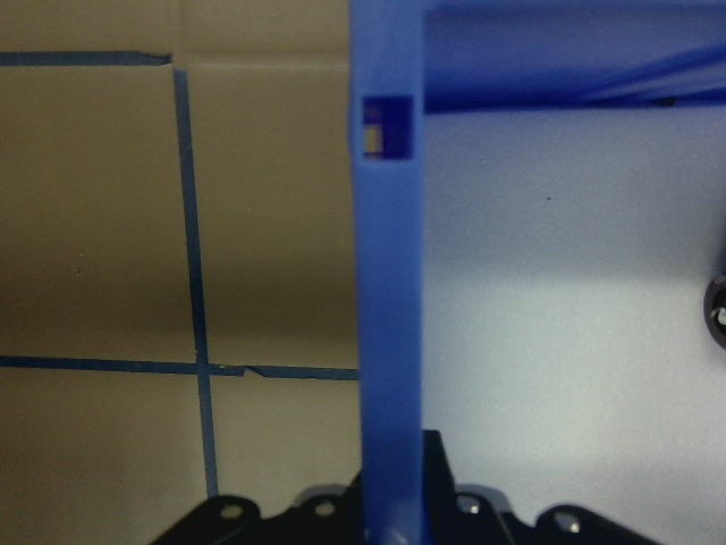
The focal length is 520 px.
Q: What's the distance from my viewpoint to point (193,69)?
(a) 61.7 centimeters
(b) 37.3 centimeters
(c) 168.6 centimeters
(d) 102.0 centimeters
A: b
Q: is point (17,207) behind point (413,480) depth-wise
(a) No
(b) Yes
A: b
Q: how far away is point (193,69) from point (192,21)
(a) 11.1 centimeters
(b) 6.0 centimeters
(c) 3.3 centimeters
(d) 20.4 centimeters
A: c
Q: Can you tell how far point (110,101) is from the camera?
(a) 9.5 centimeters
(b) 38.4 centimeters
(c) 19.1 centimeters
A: b
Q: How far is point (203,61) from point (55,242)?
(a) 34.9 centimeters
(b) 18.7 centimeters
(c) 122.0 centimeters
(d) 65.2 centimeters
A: b
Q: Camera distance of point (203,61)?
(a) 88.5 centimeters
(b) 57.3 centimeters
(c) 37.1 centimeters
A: c
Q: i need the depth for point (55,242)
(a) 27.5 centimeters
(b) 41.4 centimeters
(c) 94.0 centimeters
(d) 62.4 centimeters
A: b
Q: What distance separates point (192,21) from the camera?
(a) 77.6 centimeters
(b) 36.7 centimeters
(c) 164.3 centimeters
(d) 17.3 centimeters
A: b
